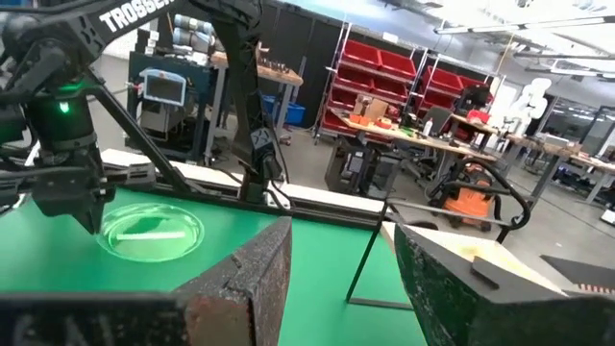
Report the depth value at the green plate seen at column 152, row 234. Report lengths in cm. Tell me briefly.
The green plate seen at column 152, row 234 sits 49.4 centimetres from the camera.
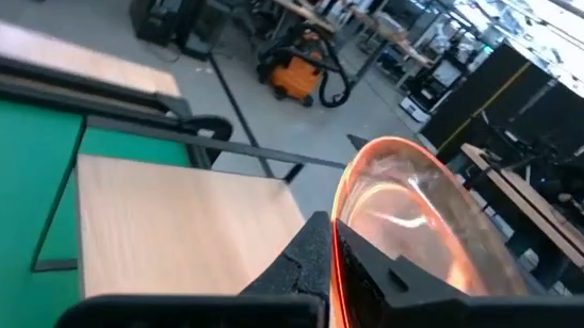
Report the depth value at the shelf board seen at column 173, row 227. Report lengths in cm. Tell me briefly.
The shelf board seen at column 173, row 227 sits 24.2 centimetres from the camera.
